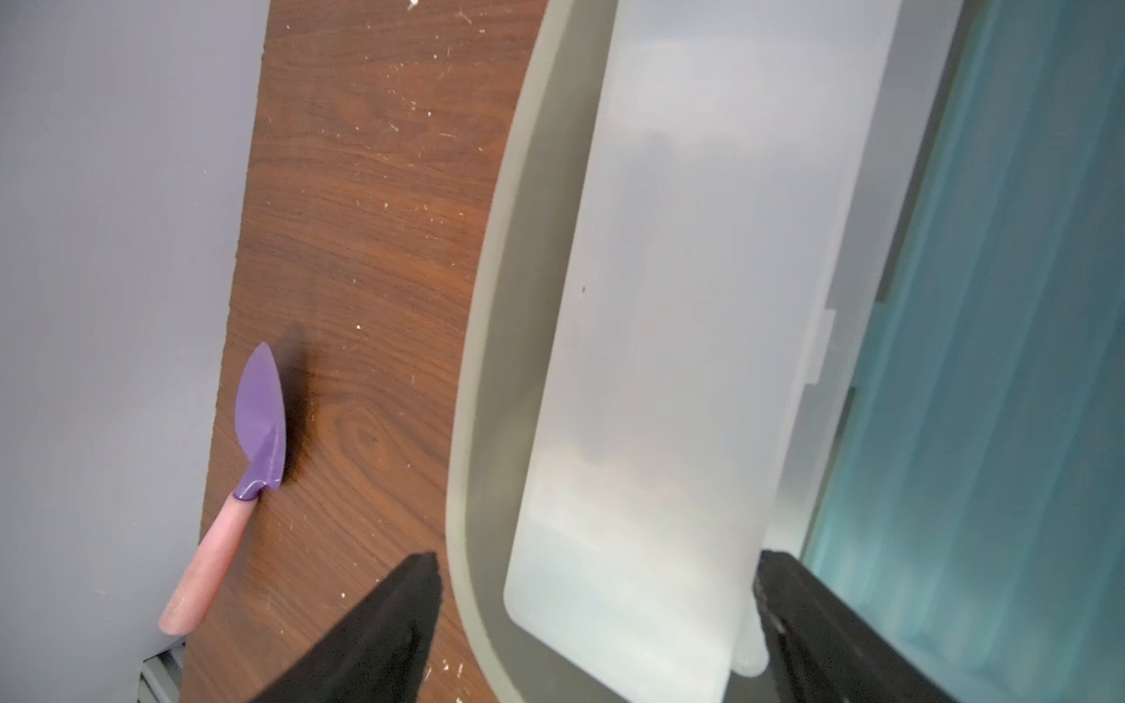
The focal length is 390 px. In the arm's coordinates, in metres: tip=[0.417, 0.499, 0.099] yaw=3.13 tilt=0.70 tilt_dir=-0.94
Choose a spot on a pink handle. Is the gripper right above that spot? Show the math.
Pink handle: at (197, 589)
Spot straight below the gripper: (604, 552)
Gap right in the picture: about -0.330 m
Gap up in the picture: about -0.096 m
Picture right, in the arm's axes = (cos(yaw), sin(yaw)) = (cos(3.13), sin(3.13)) = (-1.000, 0.012)
Picture up, in the arm's axes = (-sin(yaw), cos(yaw)) = (-0.012, -1.000)
Move = gap right * picture right + gap up * picture up = -0.330 * (-1.000, 0.012) + (-0.096) * (-0.012, -1.000) = (0.331, 0.092) m
New position = tip + move = (0.417, 0.499) + (0.331, 0.092) = (0.748, 0.591) m
Length of the move = sqrt(0.331^2 + 0.092^2) = 0.344 m
Lined up (within 0.02 m)? 0.344 >= 0.02, so no
